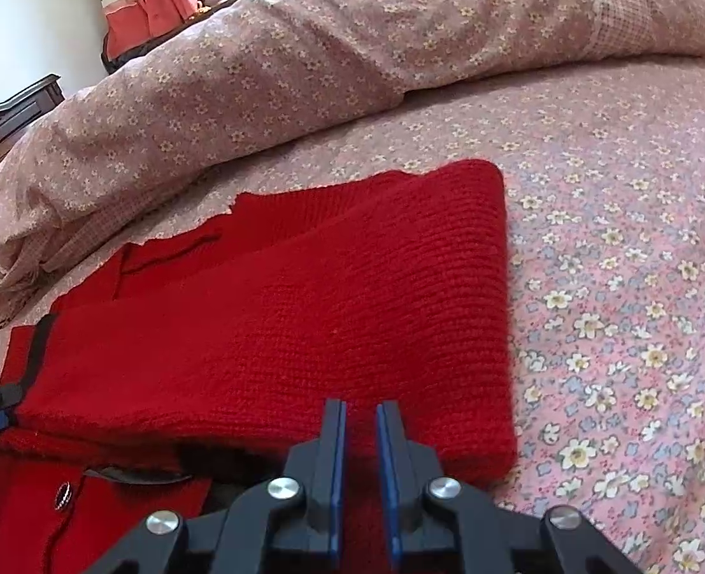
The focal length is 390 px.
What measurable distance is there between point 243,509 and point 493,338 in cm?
9.1

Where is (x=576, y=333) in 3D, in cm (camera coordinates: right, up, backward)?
(8.9, -1.7, -13.6)

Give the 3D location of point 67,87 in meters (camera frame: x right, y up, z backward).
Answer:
(-1.522, 1.104, -1.483)

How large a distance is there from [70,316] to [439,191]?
0.29m

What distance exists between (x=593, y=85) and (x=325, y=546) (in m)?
0.38

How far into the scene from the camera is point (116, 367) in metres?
0.19

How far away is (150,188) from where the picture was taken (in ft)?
1.19

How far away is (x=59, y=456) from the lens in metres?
0.17

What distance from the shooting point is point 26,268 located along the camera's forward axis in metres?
0.39

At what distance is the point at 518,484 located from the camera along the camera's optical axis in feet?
0.35

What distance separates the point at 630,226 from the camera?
0.518 ft

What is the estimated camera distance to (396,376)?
125 mm

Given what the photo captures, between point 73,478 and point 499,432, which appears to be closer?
point 499,432

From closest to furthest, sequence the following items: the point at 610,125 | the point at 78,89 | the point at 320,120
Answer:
the point at 610,125
the point at 320,120
the point at 78,89

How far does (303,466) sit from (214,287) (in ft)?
0.47

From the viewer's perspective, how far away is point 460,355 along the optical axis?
0.12m

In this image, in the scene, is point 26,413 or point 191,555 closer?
point 191,555

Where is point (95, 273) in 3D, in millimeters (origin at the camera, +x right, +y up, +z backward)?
(-254, 17, -328)

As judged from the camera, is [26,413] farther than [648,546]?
Yes

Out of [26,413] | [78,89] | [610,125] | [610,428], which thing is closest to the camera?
[610,428]

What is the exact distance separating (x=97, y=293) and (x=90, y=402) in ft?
0.55

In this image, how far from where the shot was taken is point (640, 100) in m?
0.23
